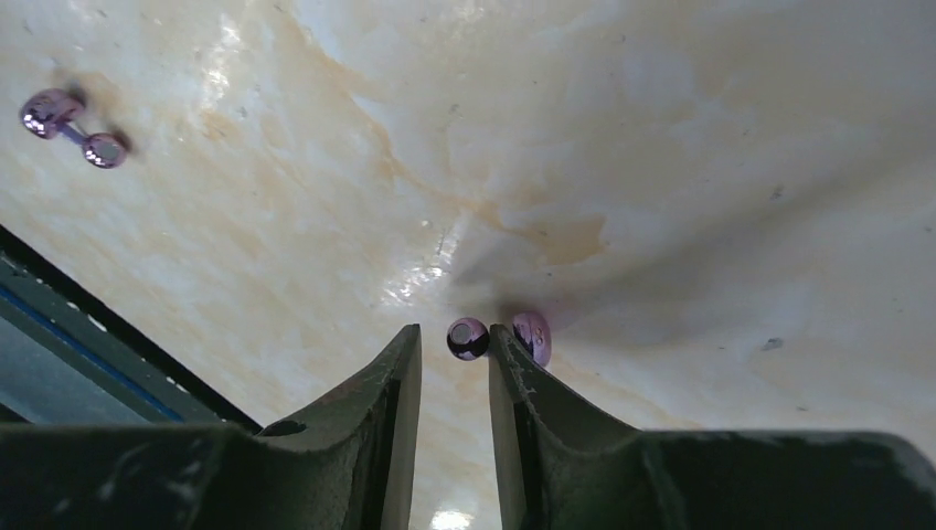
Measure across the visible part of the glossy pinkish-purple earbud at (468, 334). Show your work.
Actual size ≈ 1.3 cm
Endpoints: (468, 318), (468, 360)
Size in the image = 360 - 318 = 42 px
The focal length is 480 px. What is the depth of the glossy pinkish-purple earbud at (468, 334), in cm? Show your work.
Distance = focal length * actual size / size in the image = 480 * 1.3 / 42 = 14.9 cm
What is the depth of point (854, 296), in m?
0.103
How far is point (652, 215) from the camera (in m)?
0.110
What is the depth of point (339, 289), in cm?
17.9
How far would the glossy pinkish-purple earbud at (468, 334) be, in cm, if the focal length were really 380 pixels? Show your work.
Distance = focal length * actual size / size in the image = 380 * 1.3 / 42 = 11.8 cm
